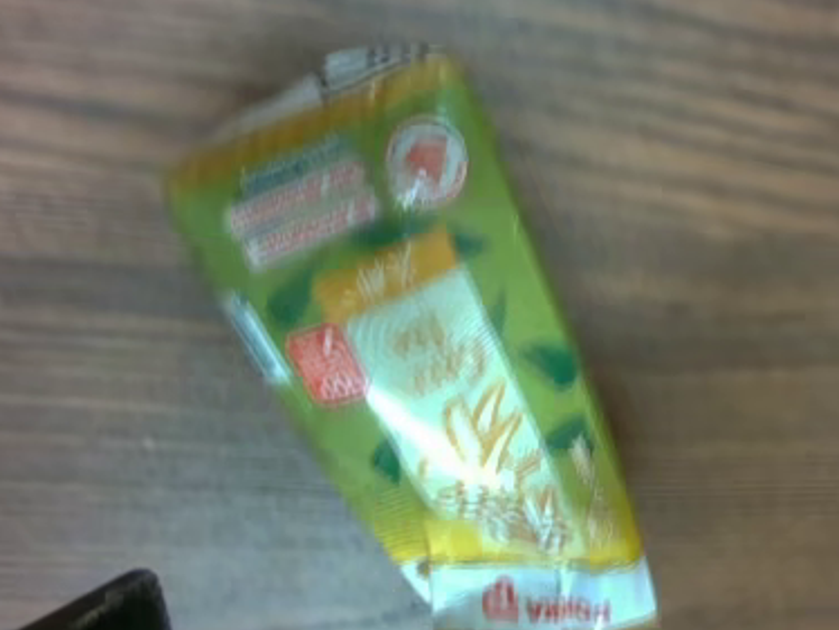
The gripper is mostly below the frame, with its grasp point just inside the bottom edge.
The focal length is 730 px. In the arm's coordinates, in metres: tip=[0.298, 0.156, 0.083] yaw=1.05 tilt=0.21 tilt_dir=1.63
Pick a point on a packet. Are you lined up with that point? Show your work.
Packet: at (342, 202)
Where the gripper would land: (466, 443)
Offset right in the image ≈ -0.021 m
Offset up in the image ≈ 0.047 m
Image right, in the arm's axes = (cos(yaw), sin(yaw)) = (cos(1.05), sin(1.05)) = (0.498, 0.867)
Image up, in the arm's axes = (-sin(yaw), cos(yaw)) = (-0.867, 0.498)
Move = offset right · image right + offset up · image up = -0.021 · (0.498, 0.867) + 0.047 · (-0.867, 0.498) = (-0.051, 0.005) m
Goal = tip + move = (0.298, 0.156) + (-0.051, 0.005) = (0.247, 0.161) m
Length of the move = √((-0.051)² + 0.005²) = 0.051 m
Lined up (within 0.02 m)? 0.051 ≥ 0.02, so no
